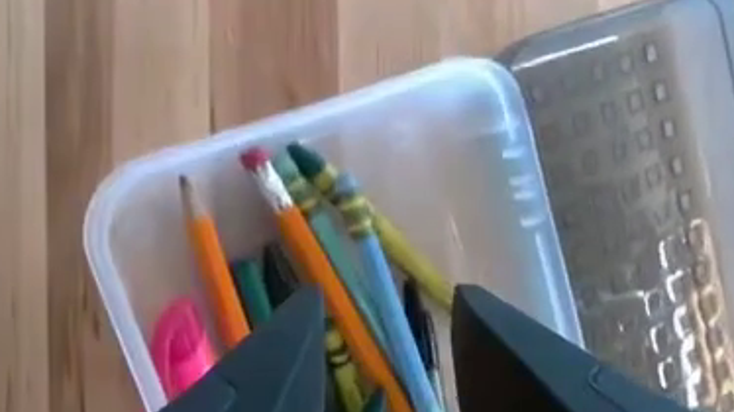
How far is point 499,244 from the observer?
216mm

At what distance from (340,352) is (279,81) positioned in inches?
3.26

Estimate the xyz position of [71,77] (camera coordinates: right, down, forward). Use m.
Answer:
(-0.075, -0.033, 0.157)

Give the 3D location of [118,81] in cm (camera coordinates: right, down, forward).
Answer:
(-6.5, -3.3, 16.4)

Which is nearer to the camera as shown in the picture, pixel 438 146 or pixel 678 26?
pixel 438 146

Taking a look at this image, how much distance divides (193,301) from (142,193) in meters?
0.033

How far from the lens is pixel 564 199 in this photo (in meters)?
0.257

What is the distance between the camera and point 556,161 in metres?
0.253

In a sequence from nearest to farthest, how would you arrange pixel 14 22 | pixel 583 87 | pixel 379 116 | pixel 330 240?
pixel 14 22 → pixel 330 240 → pixel 379 116 → pixel 583 87

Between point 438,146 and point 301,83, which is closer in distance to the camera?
point 301,83

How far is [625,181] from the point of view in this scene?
274 millimetres

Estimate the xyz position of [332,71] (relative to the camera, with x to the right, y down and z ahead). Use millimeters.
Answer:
(-11, -43, 202)

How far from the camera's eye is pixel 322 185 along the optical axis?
187 mm

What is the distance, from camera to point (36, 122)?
0.498 feet

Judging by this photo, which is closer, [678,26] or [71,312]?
[71,312]

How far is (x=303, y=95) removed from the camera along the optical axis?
0.642 ft

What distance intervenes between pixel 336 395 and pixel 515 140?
95 mm

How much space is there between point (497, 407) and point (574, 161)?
7.63 inches

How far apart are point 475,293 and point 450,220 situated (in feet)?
0.395

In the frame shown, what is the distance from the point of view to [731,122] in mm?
277

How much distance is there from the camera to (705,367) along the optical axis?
0.946 ft

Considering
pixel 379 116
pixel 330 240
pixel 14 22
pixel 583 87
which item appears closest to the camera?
pixel 14 22

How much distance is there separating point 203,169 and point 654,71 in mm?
195
